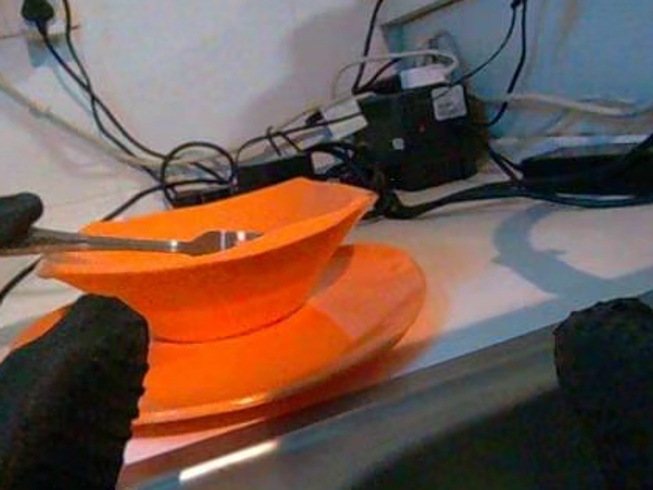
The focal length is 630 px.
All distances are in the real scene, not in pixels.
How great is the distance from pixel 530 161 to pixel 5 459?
21.33 inches

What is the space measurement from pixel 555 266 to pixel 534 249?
0.124 ft

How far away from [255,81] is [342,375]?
639 millimetres

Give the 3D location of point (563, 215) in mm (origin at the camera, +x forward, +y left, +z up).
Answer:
(456, -174, 21)

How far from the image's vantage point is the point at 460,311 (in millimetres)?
318

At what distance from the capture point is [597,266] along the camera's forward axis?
1.124 feet

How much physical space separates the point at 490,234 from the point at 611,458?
377 mm

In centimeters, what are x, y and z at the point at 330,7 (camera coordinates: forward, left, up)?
(85.2, -0.6, 31.8)

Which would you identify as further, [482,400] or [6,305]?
[6,305]

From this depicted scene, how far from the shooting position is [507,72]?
0.662 m

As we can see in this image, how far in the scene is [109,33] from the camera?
0.760 meters

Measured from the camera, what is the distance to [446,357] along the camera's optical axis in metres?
0.271

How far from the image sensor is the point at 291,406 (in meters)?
0.244

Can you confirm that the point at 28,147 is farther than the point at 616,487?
Yes

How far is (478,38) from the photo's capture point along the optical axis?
70.6 centimetres

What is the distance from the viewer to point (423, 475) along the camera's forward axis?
0.217 m

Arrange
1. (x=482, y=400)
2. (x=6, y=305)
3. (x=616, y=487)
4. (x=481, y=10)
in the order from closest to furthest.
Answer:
(x=616, y=487) < (x=482, y=400) < (x=6, y=305) < (x=481, y=10)
